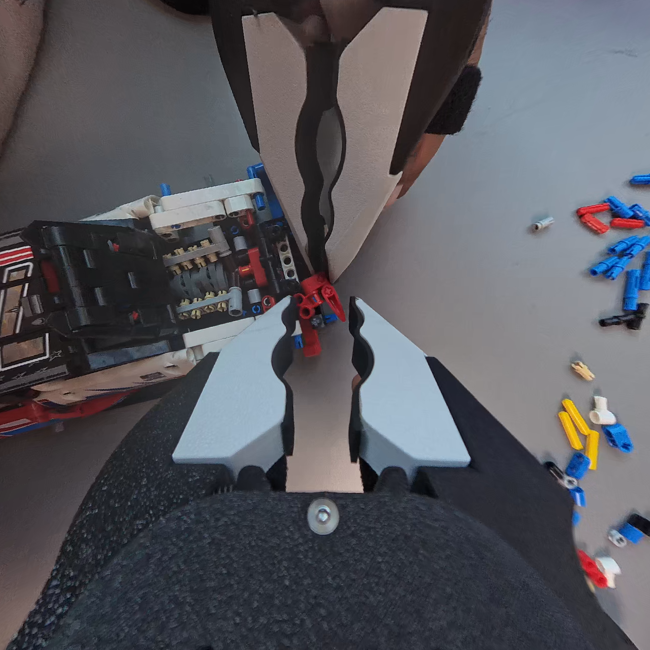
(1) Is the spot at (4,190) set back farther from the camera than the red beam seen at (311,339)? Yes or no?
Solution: Yes.
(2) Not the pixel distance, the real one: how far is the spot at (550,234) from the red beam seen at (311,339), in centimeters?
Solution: Looks like 16.1 cm.
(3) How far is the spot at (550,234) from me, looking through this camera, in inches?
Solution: That's 6.6 in.
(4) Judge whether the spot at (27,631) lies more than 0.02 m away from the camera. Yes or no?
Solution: Yes.
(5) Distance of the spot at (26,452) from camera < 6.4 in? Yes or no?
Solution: No.
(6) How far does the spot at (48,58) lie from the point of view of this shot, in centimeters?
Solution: That's 19.6 cm.
